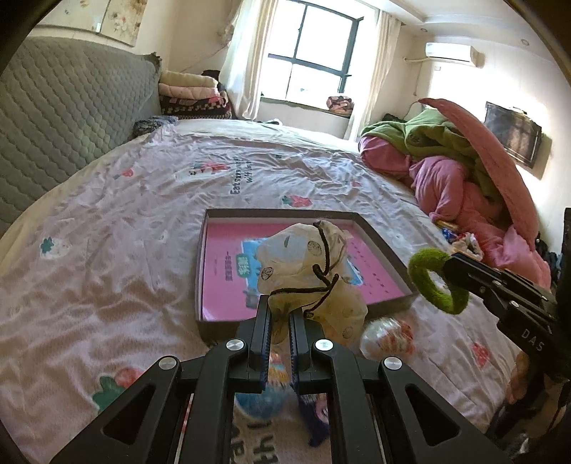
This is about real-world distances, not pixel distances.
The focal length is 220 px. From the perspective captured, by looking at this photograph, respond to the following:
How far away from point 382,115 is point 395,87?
21.53 inches

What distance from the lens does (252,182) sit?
547 mm

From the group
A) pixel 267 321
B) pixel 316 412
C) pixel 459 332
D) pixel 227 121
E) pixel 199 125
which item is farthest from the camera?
pixel 227 121

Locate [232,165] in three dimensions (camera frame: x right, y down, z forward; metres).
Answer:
(-0.146, -0.236, 0.613)

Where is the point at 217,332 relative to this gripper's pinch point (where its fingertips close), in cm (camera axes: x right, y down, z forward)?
(-6.6, 5.4, 7.6)

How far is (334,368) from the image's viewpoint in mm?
65

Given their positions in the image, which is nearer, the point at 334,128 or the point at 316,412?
the point at 316,412

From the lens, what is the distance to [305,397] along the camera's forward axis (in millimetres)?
157

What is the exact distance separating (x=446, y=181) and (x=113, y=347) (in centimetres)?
90.2

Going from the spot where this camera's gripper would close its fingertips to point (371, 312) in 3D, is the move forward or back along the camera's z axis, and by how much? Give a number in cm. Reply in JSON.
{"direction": "forward", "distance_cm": 12.6}

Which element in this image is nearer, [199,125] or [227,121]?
[199,125]

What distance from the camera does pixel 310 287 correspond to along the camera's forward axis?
0.113 m

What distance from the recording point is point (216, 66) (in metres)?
1.852

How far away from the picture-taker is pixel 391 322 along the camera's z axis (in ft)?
0.666

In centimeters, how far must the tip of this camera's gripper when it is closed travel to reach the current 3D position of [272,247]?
3.4

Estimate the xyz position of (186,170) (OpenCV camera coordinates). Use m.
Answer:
(-0.257, -0.199, 0.528)

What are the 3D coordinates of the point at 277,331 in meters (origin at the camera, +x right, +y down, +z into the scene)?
(-0.003, 0.046, 0.112)

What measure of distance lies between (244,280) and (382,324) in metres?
0.181

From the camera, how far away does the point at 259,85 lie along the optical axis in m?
2.083

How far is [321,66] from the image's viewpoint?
2.632m

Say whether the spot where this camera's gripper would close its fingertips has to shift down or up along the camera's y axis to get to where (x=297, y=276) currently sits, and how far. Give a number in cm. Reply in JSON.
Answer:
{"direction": "up", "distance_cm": 1.8}

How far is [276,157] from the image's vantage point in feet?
2.391

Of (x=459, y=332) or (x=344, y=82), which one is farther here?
(x=344, y=82)

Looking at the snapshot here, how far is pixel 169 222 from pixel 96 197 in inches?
9.28

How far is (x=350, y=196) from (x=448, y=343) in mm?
460

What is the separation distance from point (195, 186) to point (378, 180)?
2.021ft

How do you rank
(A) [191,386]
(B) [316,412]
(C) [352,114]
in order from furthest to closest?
(C) [352,114] > (B) [316,412] > (A) [191,386]
